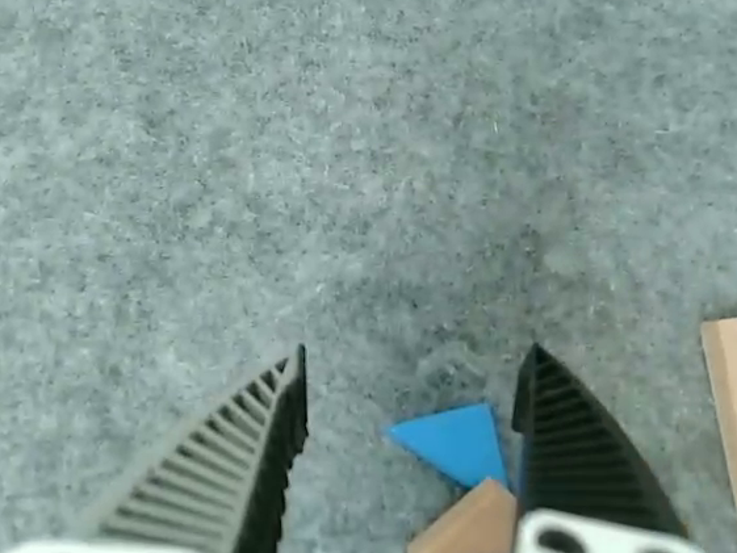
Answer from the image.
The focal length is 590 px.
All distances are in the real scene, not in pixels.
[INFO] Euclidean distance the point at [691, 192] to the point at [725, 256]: 25 millimetres
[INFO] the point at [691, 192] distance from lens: 207 millimetres
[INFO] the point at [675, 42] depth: 217 millimetres
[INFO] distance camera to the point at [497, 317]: 195 millimetres
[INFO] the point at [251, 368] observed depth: 187 millimetres
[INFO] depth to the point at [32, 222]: 192 millimetres
